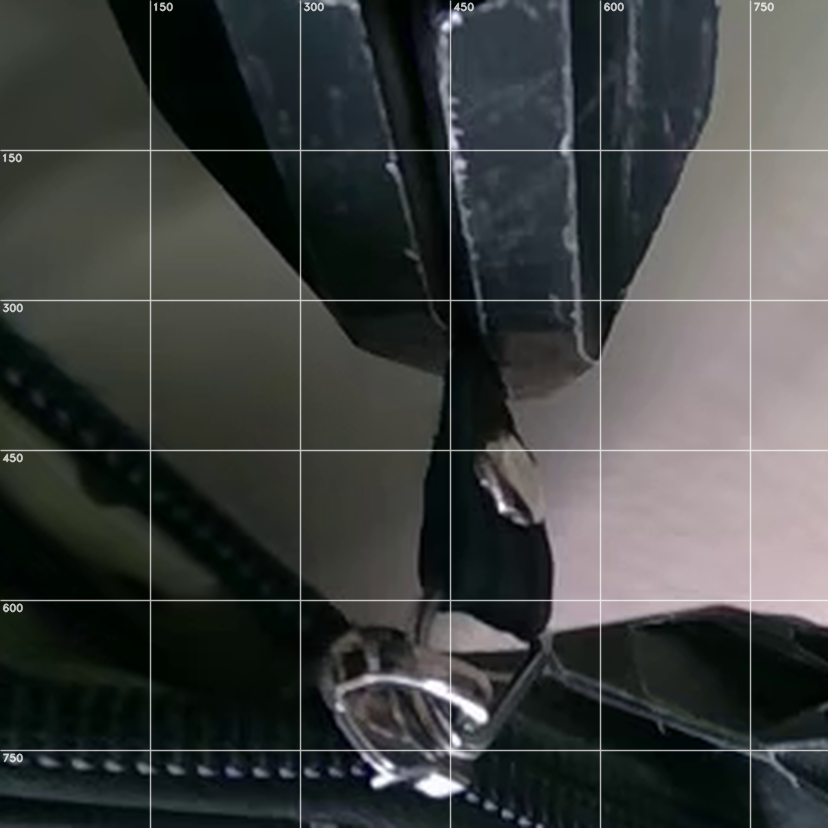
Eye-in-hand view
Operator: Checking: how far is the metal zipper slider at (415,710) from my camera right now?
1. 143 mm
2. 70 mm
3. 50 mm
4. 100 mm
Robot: 2. 70 mm
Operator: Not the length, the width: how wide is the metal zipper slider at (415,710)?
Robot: 10 mm
